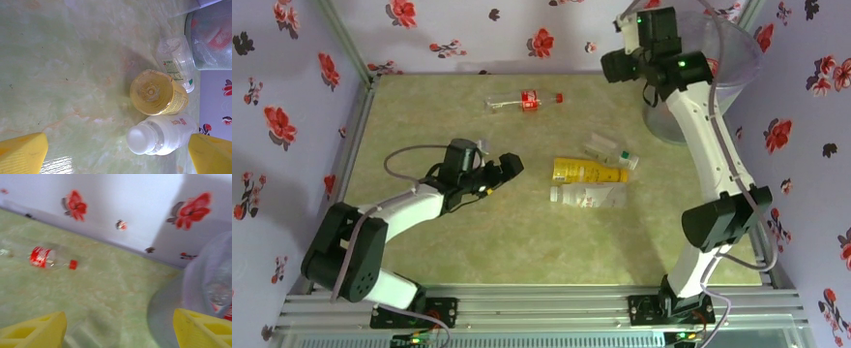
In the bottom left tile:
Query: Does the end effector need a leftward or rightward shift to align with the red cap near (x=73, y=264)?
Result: Should be left.
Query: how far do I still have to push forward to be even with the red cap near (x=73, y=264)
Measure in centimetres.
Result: 31.6 centimetres.
